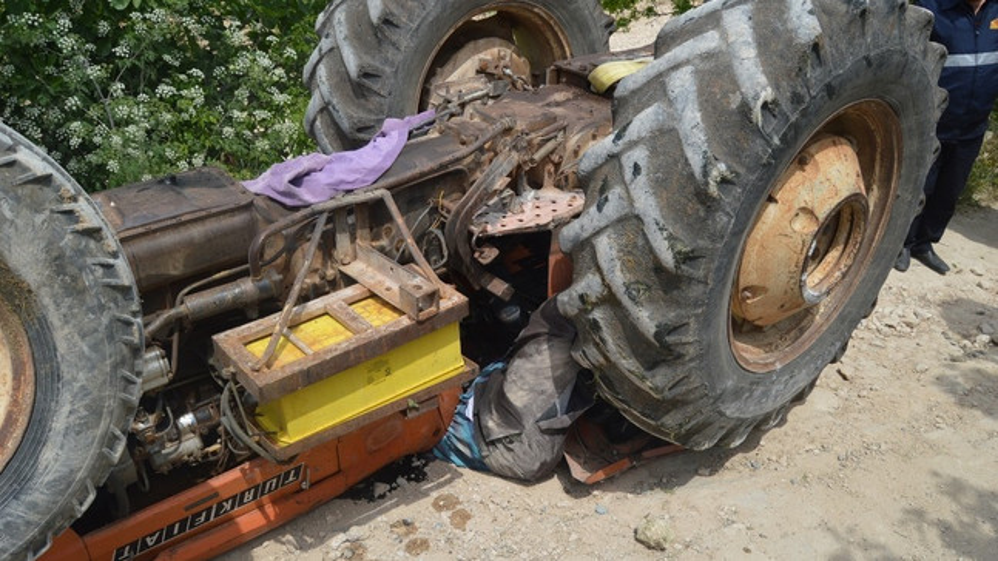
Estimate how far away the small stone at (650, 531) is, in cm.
310.4
